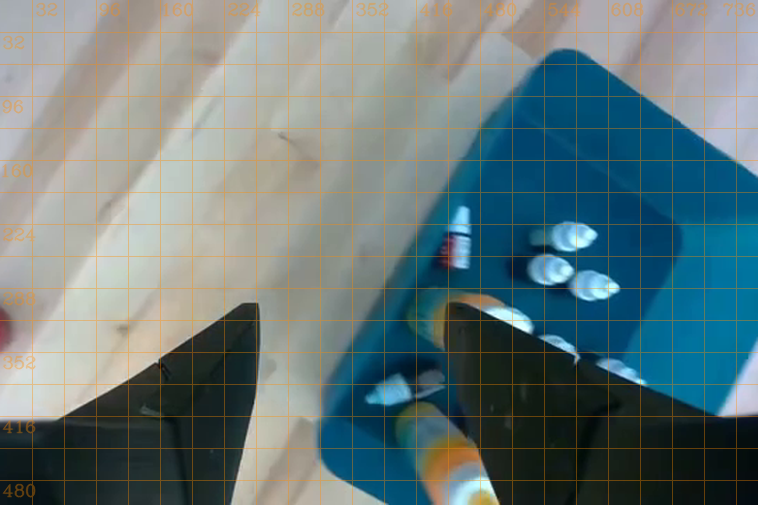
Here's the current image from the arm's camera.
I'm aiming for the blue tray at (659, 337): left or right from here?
right
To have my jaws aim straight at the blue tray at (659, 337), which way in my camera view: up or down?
down
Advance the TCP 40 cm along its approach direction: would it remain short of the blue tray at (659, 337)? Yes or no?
no
